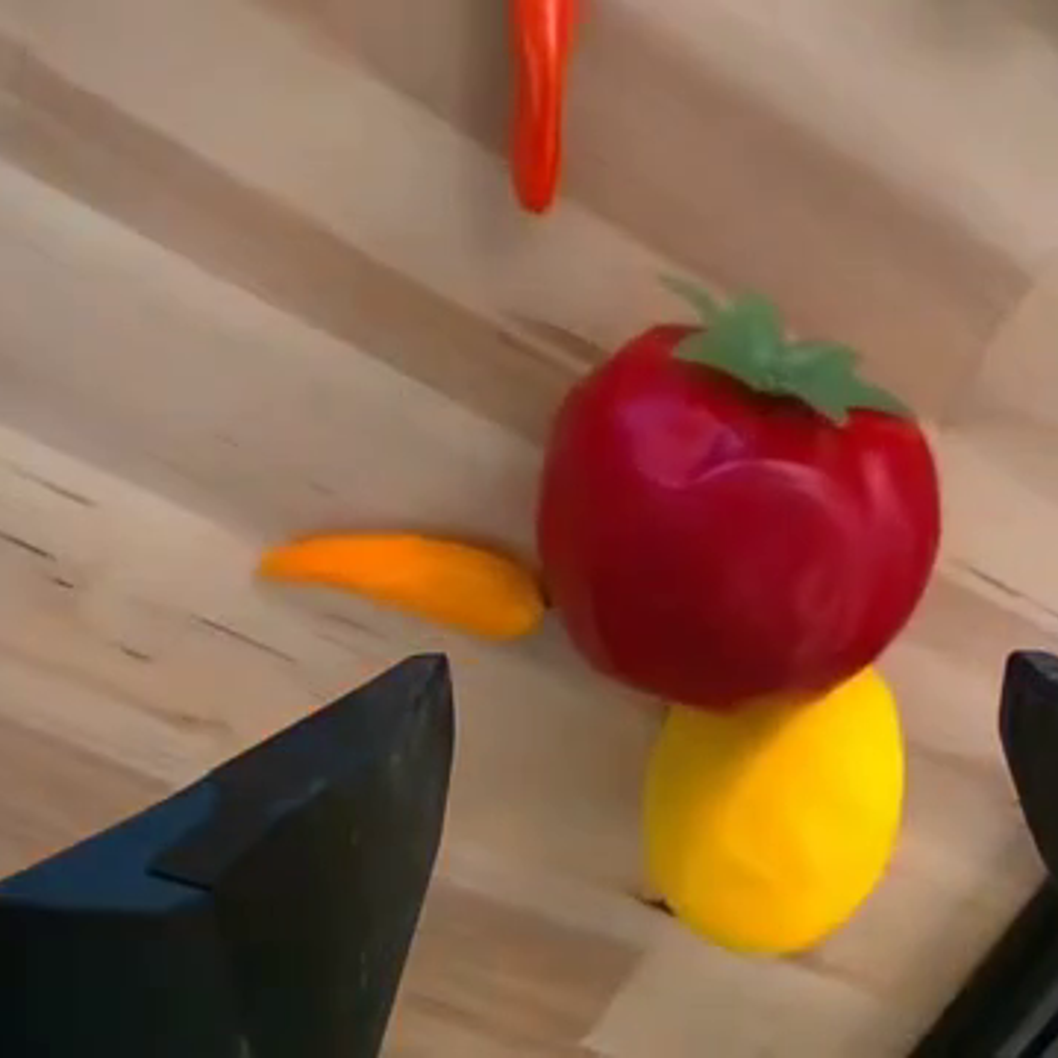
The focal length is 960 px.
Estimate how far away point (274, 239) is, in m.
0.17
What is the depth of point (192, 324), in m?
0.17
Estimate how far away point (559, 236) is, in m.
0.18
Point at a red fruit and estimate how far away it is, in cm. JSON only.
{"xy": [739, 489], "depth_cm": 14.1}
